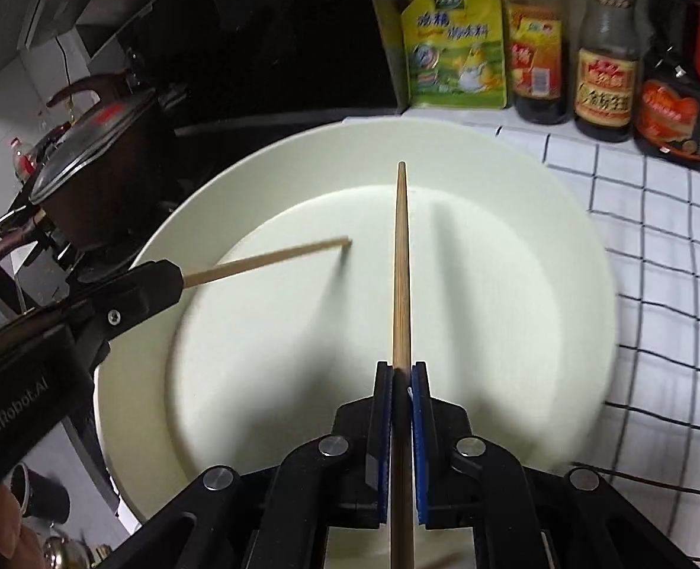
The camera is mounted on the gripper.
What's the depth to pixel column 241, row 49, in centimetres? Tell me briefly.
Seen from the camera, pixel column 241, row 49 lies at a depth of 45.2 centimetres.
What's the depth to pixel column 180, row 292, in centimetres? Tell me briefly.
Seen from the camera, pixel column 180, row 292 lies at a depth of 14.0 centimetres.
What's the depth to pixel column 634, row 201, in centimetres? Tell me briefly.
Seen from the camera, pixel column 634, row 201 lies at a depth of 22.9 centimetres.
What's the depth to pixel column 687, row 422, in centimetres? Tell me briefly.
Seen from the camera, pixel column 687, row 422 lies at a depth of 12.9 centimetres.
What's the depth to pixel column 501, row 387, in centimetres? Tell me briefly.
Seen from the camera, pixel column 501, row 387 lies at a depth of 16.7 centimetres.
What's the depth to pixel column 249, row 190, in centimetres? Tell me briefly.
Seen from the camera, pixel column 249, row 190 lies at a depth of 28.5 centimetres.
